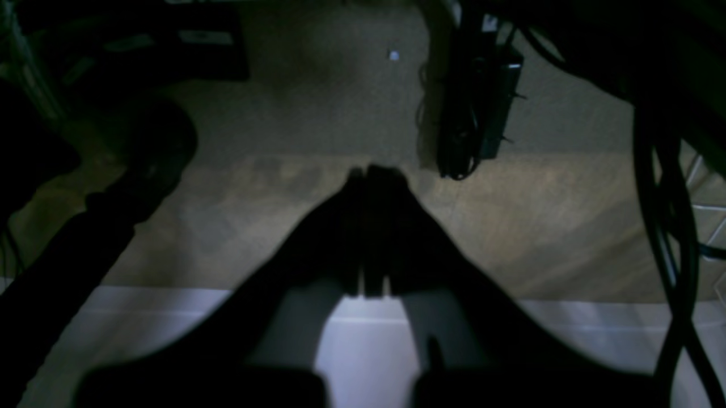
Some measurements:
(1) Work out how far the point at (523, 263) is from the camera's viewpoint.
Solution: 12.9 inches
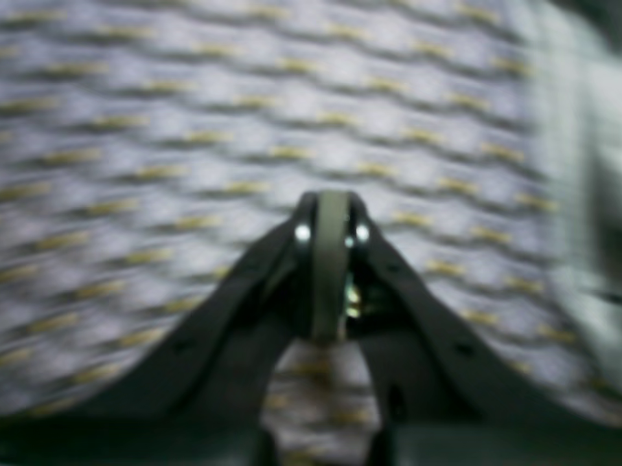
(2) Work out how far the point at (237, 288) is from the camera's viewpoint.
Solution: 3.1 inches
